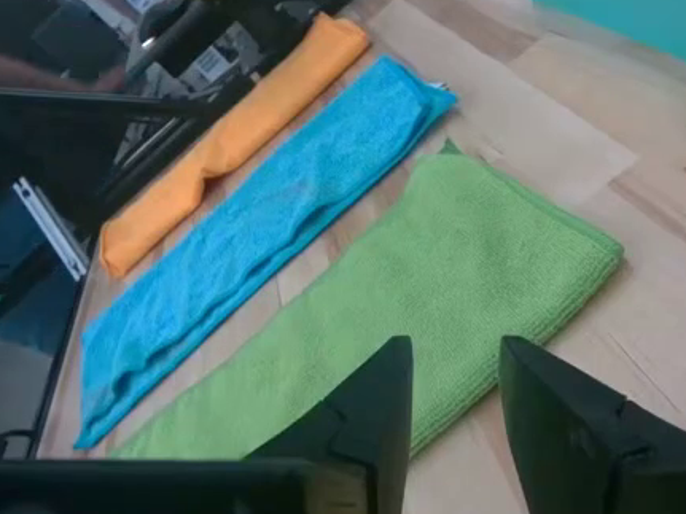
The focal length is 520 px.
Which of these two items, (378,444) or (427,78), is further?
(427,78)

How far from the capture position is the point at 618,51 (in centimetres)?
28.8

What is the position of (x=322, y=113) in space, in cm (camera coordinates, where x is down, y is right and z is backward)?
(-13.3, -1.7, -48.9)

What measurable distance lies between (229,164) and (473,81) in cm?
28.9

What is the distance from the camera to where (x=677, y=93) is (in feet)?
0.790

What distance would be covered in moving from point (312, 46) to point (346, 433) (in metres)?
0.609

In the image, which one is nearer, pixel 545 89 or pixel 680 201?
pixel 680 201

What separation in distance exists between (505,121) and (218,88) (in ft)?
1.676

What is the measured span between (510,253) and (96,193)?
2.253ft

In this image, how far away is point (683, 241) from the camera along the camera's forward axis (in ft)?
0.640

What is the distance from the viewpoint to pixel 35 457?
0.466m

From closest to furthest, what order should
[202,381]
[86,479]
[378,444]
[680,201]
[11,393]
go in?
[86,479] → [378,444] → [680,201] → [202,381] → [11,393]

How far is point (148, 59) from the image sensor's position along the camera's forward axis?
1.020 m

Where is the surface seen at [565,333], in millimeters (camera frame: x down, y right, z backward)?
(32, 94, -208)

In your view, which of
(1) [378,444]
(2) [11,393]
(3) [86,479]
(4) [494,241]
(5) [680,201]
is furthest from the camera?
(2) [11,393]

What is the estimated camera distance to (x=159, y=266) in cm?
52.2

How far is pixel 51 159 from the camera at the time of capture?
0.770 meters

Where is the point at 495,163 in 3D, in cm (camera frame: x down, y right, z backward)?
(-5.6, 9.2, -30.2)

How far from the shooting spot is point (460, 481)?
0.200 metres

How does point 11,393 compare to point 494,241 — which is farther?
point 11,393

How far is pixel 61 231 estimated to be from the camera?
72.9 centimetres

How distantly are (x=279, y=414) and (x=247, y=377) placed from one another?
0.048m

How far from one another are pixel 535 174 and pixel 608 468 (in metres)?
0.242
